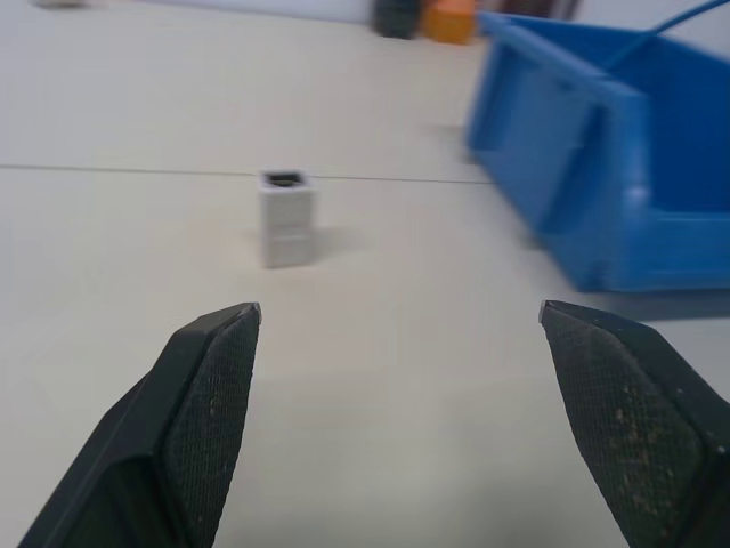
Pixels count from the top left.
> If I drew a straight line from the spot at pixel (233, 391) to the coupler located at (285, 216), how long would it be in cm?
9.8 cm
> Distance of the spot at pixel (614, 508) from the lens in cm?
7.3 cm
> Where along the depth axis is the spot at pixel (193, 464), counting from the camera in cm?
6.5 cm
> The spot at pixel (573, 90) and the spot at pixel (197, 443): which one is nearer to the camera?
the spot at pixel (197, 443)
> Compare the coupler located at (285, 216) with the spot at pixel (454, 161): which one is closer to the camera?
the coupler located at (285, 216)
